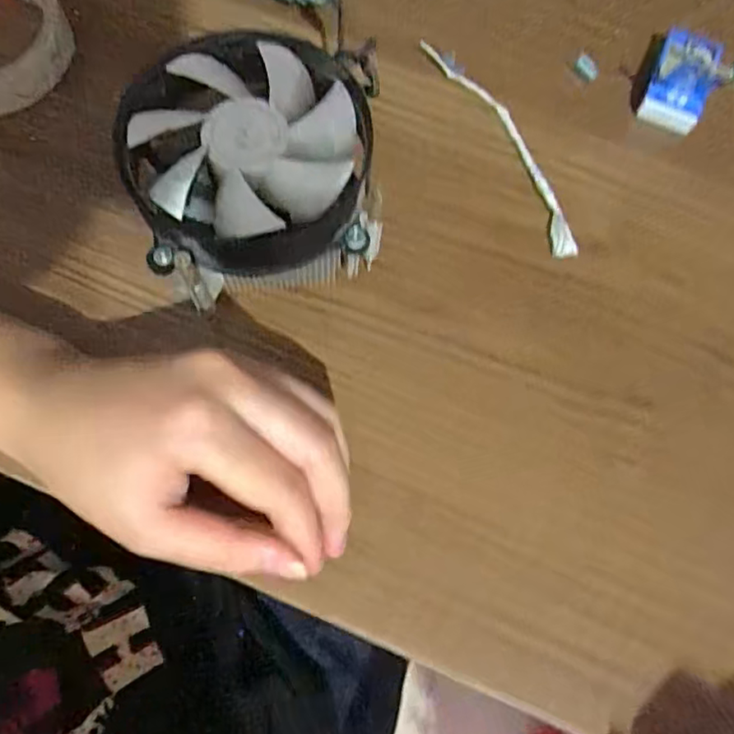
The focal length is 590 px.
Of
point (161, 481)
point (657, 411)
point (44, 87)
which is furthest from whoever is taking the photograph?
point (44, 87)

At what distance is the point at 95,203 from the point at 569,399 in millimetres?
241

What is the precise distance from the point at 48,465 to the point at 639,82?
0.337 meters

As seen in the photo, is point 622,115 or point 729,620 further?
point 622,115

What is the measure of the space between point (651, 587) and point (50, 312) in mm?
282

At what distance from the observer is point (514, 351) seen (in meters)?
0.267

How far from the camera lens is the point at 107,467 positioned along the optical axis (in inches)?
7.58

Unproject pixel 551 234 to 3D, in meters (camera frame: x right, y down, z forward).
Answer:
(0.089, -0.064, 0.286)

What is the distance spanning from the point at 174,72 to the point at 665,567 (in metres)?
0.280

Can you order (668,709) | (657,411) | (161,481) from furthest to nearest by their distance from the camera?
(657,411), (668,709), (161,481)

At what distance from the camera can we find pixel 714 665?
23.4 cm

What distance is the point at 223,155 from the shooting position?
21.7cm

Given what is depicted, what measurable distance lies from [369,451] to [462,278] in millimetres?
94

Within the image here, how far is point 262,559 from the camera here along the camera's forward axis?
0.206 metres

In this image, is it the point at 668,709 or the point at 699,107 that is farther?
the point at 699,107

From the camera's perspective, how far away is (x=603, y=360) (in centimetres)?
26.6

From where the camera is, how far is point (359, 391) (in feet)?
0.850

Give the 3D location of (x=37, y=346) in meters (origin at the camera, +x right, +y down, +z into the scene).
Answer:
(-0.122, -0.008, 0.220)

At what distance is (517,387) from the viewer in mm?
263

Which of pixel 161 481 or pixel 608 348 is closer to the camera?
pixel 161 481

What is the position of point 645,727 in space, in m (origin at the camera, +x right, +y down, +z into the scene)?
(0.105, 0.137, 0.224)

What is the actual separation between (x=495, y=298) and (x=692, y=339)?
0.091 metres

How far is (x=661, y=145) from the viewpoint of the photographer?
313 mm
